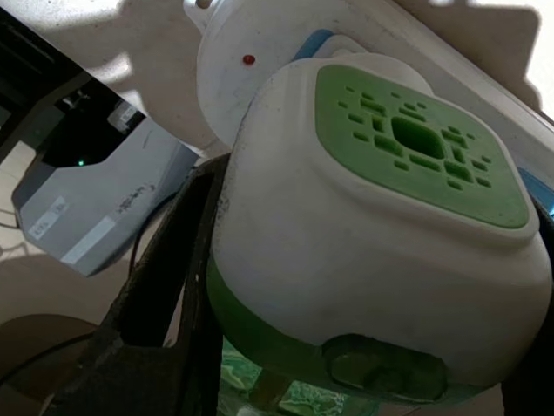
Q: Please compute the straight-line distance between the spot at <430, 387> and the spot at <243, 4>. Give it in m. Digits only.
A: 0.099
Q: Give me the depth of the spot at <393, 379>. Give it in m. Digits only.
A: 0.082
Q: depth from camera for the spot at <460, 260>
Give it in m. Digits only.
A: 0.077
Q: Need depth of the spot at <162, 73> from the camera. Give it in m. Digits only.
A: 0.178
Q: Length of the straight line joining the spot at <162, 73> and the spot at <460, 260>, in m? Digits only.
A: 0.128
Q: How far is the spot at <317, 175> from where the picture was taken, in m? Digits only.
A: 0.077
